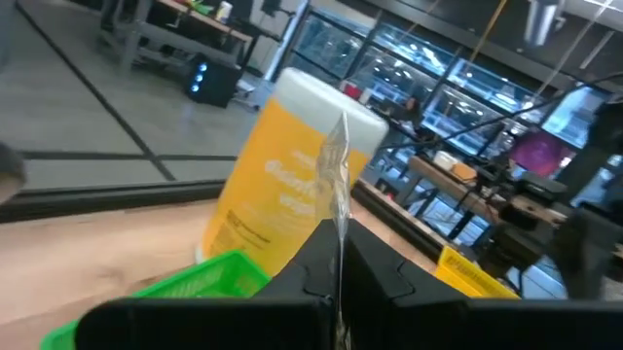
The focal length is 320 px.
> If I'm looking through this camera, how far away is the spot at [67, 73], in feet?
8.3
> Q: distance between the spot at [337, 17] and the spot at [392, 178], in feet?
11.2
> How far does the spot at [169, 73] lie from the point of view of this shot, in feet?
12.6
> Tell which is farther away: the spot at [337, 17] or the spot at [392, 178].
spot at [337, 17]
> Range to the spot at [397, 133], in feet?
13.7
> How much distance lies between the spot at [67, 73] and the spot at [397, 133], point to point, in feet?
11.5
> How far away does the spot at [168, 126] sit from the point where this was shot, in feet?
8.5
